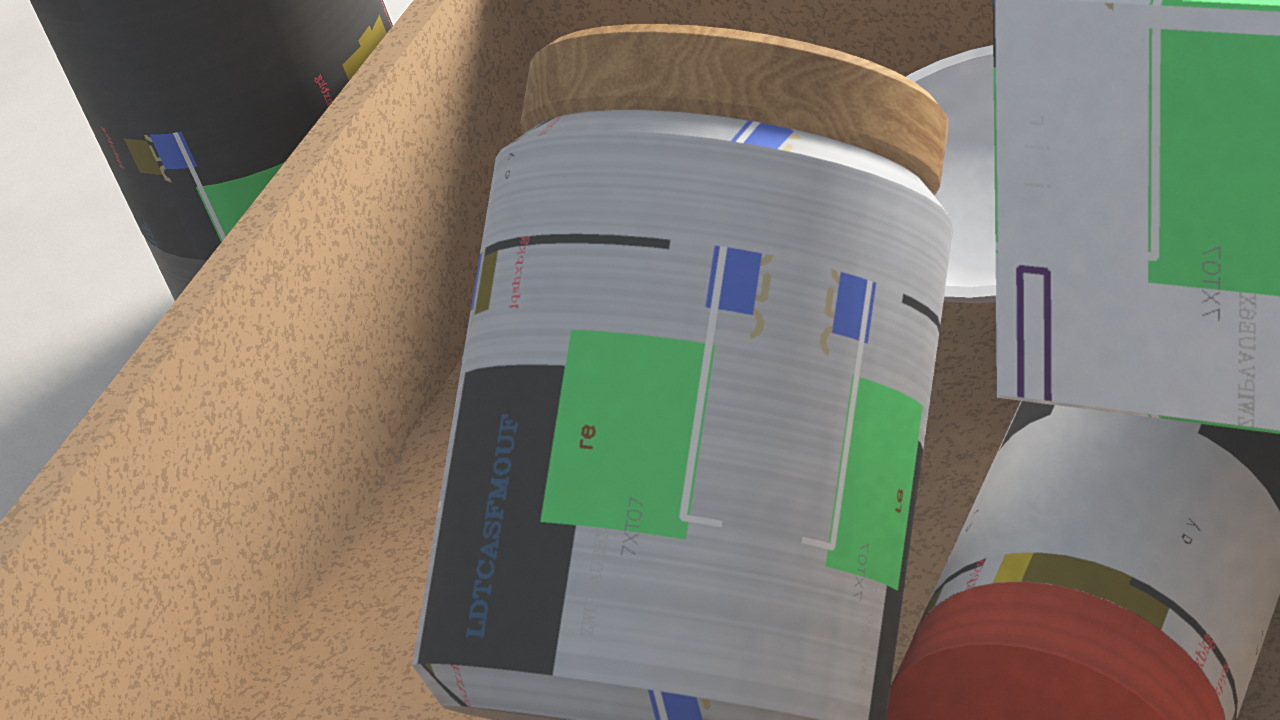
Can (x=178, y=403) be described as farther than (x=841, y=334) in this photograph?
Yes

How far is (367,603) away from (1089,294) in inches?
9.10

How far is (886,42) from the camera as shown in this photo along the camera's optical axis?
67.3 cm

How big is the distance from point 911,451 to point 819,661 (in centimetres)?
4.3

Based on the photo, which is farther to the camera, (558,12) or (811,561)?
(558,12)

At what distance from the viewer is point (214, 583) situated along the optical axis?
60.6 centimetres

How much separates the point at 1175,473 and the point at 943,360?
0.445 feet

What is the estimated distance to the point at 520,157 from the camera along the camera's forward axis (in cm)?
48.6

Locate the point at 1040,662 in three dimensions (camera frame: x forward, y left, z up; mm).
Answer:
(473, -66, -50)

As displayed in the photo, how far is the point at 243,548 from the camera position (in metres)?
0.615

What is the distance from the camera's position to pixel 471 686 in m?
0.467

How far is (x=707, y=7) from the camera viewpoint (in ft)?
2.256

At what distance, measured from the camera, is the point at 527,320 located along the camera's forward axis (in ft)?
1.552

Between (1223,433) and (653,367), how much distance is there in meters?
0.114

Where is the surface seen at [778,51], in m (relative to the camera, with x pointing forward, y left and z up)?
(0.472, -0.023, 0.050)

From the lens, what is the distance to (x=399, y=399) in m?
0.666

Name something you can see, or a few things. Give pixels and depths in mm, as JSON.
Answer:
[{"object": "jar", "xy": [692, 387], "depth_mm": 459}]

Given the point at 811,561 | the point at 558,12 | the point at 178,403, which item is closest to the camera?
the point at 811,561
